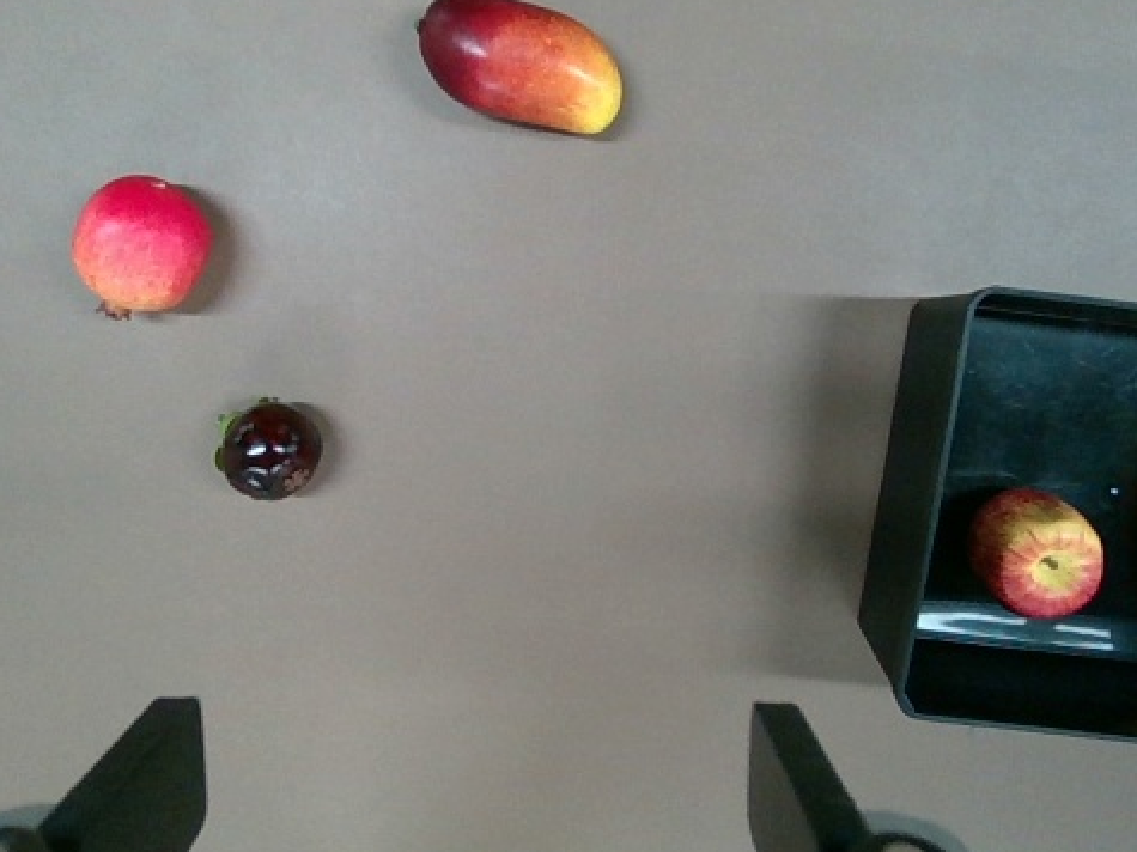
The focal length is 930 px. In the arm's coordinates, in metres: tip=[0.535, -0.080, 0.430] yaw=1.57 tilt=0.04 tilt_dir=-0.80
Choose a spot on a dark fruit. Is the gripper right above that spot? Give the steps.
Dark fruit: pixel (269, 451)
Spot straight below the gripper: (536, 420)
Error right in the picture ≈ -0.159 m
Error up in the picture ≈ -0.009 m
Picture right, in the arm's axes = (cos(yaw), sin(yaw)) = (cos(1.57), sin(1.57)) = (0.001, 1.000)
Picture up, in the arm's axes = (-sin(yaw), cos(yaw)) = (-1.000, 0.001)
Move = error right · picture right + error up · picture up = -0.159 · (0.001, 1.000) + (-0.009) · (-1.000, 0.001) = (0.009, -0.159) m
New position = tip + move = (0.535, -0.080) + (0.009, -0.159) = (0.544, -0.239) m
Distance to move = √(0.009² + (-0.159)²) = 0.159 m
Lined up (within 0.02 m)? 0.159 ≥ 0.02, so no
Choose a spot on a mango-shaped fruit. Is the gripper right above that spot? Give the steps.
Mango-shaped fruit: pixel (513, 61)
Spot straight below the gripper: (536, 420)
Error right in the picture ≈ -0.006 m
Error up in the picture ≈ 0.208 m
Picture right, in the arm's axes = (cos(yaw), sin(yaw)) = (cos(1.57), sin(1.57)) = (0.001, 1.000)
Picture up, in the arm's axes = (-sin(yaw), cos(yaw)) = (-1.000, 0.001)
Move = error right · picture right + error up · picture up = -0.006 · (0.001, 1.000) + 0.208 · (-1.000, 0.001) = (-0.208, -0.006) m
New position = tip + move = (0.535, -0.080) + (-0.208, -0.006) = (0.327, -0.086) m
Distance to move = √((-0.208)² + (-0.006)²) = 0.208 m
Lined up (within 0.02 m)? 0.208 ≥ 0.02, so no
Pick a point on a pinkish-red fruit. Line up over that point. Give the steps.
Pinkish-red fruit: pixel (140, 245)
Spot straight below the gripper: (536, 420)
Error right in the picture ≈ -0.218 m
Error up in the picture ≈ 0.113 m
Picture right, in the arm's axes = (cos(yaw), sin(yaw)) = (cos(1.57), sin(1.57)) = (0.001, 1.000)
Picture up, in the arm's axes = (-sin(yaw), cos(yaw)) = (-1.000, 0.001)
Move = error right · picture right + error up · picture up = -0.218 · (0.001, 1.000) + 0.113 · (-1.000, 0.001) = (-0.113, -0.218) m
New position = tip + move = (0.535, -0.080) + (-0.113, -0.218) = (0.422, -0.298) m
Distance to move = √((-0.113)² + (-0.218)²) = 0.246 m
Lined up before moving (within 0.02 m)? 0.246 ≥ 0.02, so no
